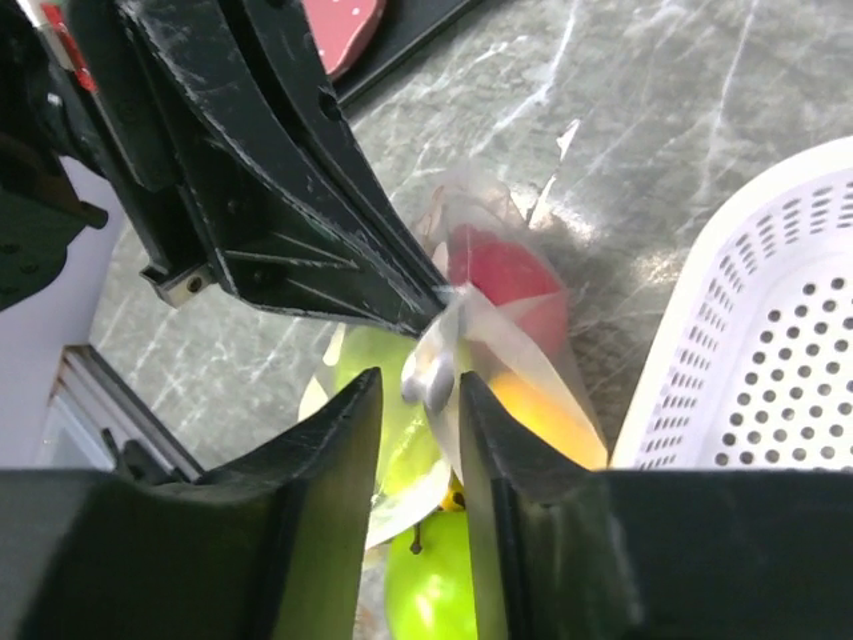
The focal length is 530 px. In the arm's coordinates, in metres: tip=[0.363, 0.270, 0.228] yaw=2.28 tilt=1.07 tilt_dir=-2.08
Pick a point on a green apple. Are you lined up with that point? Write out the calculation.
Green apple: at (428, 579)
Going straight down, the gripper lands at: (446, 380)
Error right in the picture ≈ -0.044 m
Error up in the picture ≈ -0.086 m
Picture right, in the arm's axes = (cos(yaw), sin(yaw)) = (cos(2.28), sin(2.28)) = (-0.651, 0.759)
Picture up, in the arm's axes = (-sin(yaw), cos(yaw)) = (-0.759, -0.651)
Move = error right × picture right + error up × picture up = -0.044 × (-0.651, 0.759) + (-0.086) × (-0.759, -0.651) = (0.094, 0.023) m
Target = tip + move = (0.363, 0.270) + (0.094, 0.023) = (0.457, 0.293) m
Length of the move = √(0.094² + 0.023²) = 0.097 m
Lined up (within 0.02 m)? 0.097 ≥ 0.02, so no
